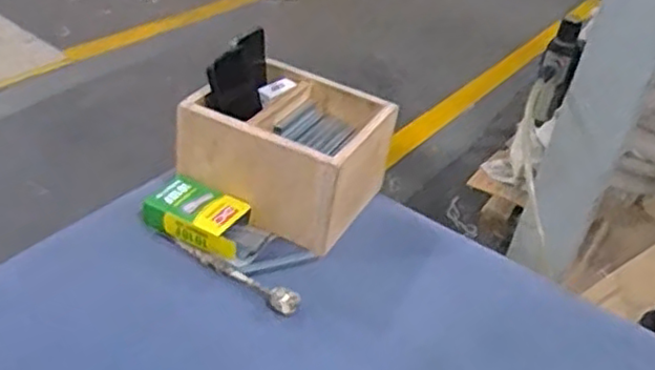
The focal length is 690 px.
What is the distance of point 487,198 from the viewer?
217.5cm

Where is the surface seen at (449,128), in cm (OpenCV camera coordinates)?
(48.5, -22.3, 272.1)

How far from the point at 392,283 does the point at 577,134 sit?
2.150 feet

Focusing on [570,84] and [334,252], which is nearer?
[334,252]

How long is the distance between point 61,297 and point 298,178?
28.8 centimetres

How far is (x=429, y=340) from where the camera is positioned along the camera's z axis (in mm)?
763

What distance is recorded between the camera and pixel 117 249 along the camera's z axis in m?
0.795

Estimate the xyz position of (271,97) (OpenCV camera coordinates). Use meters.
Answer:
(-0.075, -0.118, 0.921)

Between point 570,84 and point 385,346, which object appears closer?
point 385,346

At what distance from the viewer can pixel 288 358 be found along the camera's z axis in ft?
2.340

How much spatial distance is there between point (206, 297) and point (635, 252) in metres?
1.366

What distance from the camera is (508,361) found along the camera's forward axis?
2.482 ft

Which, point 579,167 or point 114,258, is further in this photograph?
point 579,167

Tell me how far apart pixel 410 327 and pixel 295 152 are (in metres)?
0.237

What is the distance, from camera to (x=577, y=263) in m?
1.685

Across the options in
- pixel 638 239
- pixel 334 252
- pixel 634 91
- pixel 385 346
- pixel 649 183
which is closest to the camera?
pixel 385 346

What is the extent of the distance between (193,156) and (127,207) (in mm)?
104

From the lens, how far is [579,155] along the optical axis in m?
1.298

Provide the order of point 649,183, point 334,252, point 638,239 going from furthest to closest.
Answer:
point 649,183 → point 638,239 → point 334,252

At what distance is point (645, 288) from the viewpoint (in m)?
1.656

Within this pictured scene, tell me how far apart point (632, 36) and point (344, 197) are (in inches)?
26.49

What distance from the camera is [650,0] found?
1.141 meters

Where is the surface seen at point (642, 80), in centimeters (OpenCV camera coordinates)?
(55.0, -18.2, 119.8)
